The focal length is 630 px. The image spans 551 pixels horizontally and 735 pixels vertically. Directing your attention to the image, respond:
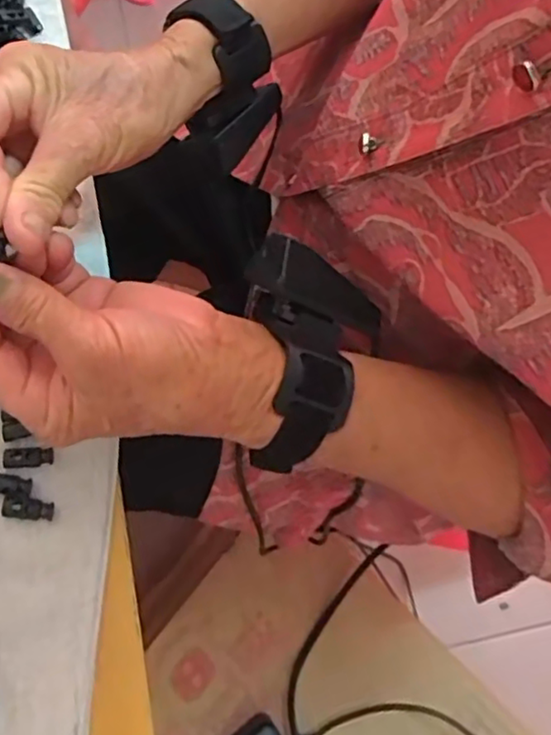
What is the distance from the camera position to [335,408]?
11.76 inches

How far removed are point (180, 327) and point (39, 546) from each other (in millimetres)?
131

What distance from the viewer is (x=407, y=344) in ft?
1.220

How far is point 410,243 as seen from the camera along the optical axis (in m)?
0.301

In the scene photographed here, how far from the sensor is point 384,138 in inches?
11.36

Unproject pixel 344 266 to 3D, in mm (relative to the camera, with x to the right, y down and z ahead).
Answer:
(37, -63, 368)

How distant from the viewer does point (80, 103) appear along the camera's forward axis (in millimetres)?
244

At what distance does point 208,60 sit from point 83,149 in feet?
0.281

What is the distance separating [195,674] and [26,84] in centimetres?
49.8

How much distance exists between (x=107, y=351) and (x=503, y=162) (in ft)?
0.569

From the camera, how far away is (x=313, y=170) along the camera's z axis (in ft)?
1.081

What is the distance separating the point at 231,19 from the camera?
0.918ft

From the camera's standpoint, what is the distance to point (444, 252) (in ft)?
0.953

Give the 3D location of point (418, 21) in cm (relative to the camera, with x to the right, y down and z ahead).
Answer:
(6.4, -15.4, 26.2)

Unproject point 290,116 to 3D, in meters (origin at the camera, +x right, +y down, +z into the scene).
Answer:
(0.010, -0.164, 0.385)

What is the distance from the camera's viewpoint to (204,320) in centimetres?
28.7

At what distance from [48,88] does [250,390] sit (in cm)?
15.7
